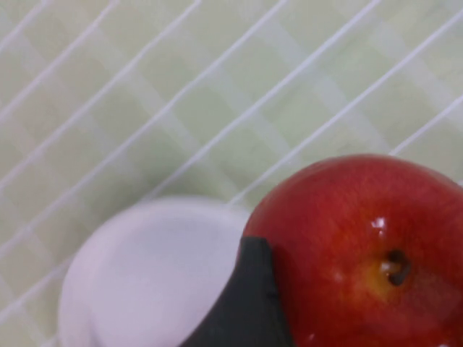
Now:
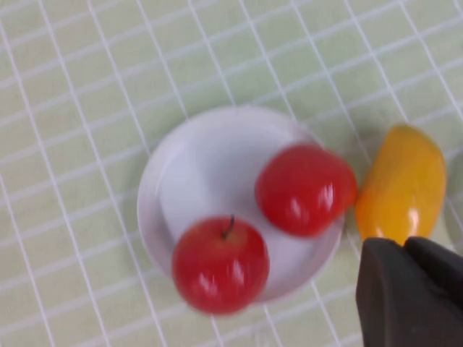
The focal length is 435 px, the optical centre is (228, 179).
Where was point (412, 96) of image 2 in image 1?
[386, 110]
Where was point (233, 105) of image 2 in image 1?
[144, 190]
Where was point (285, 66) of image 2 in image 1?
[195, 115]
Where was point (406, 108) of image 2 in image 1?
[382, 130]
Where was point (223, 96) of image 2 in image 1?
[129, 181]
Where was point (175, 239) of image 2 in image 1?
out of view
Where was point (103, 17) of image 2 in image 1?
out of view
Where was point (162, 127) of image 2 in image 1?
[68, 244]
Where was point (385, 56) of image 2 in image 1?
[331, 57]
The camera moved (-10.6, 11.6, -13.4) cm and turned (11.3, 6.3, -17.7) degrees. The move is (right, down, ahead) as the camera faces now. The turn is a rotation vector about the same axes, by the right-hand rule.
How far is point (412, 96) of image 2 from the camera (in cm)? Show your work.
In image 1: (386, 110)
Lens distortion: small
With the camera's turn undone = (386, 110) rotated by (-11.3, -6.3, 17.7) degrees = (334, 238)
Shift in y = 238 - 96 = 142 px
Pixels from centre = 238 - 179 = 59 px
Depth = (focal length * move down - pixels from centre * move ahead) / shift = (435 * 11.6 - 59 * (-13.4)) / 142 = (5046 - (-790.6)) / 142 = 5836.6 / 142 = 41.1 cm
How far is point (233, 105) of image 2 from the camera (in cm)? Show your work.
In image 1: (144, 190)
Lens distortion: small
With the camera's turn undone = (144, 190) rotated by (-11.3, -6.3, 17.7) degrees = (79, 242)
Shift in x = 79 - 233 = -154 px
Pixels from centre = 79 - 228 = -149 px
Depth = (focal length * move right - pixels from centre * move ahead) / shift = (435 * (-10.6) - (-149) * (-13.4)) / (-154) = (-4611 - 1996.6) / (-154) = -6607.6 / (-154) = 42.9 cm
